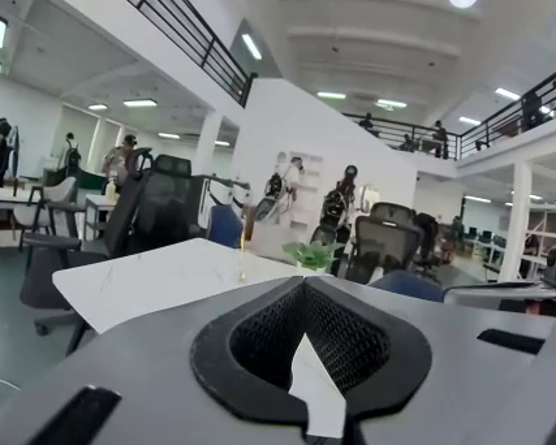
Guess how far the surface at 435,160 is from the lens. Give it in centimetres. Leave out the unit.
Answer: 407.8
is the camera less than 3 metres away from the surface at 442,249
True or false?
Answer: False.
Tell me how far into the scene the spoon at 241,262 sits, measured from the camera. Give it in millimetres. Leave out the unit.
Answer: 845
